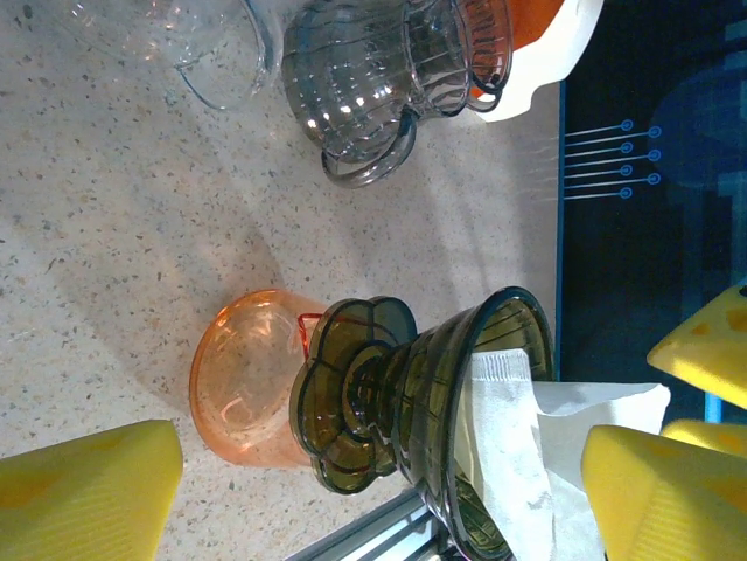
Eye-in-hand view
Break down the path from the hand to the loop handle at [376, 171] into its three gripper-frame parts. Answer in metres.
Approximately 0.003 m to the left, 0.008 m up and 0.198 m forward.
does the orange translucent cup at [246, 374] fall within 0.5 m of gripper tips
yes
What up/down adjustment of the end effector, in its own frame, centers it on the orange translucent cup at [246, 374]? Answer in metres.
For the arm to point straight at the orange translucent cup at [246, 374], its up/down shift in gripper coordinates is 0.102 m down.
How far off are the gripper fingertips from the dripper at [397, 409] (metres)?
roughly 0.084 m
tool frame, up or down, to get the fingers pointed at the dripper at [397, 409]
In the gripper's own frame, pointing straight at the dripper at [397, 409] requires the gripper to move down.
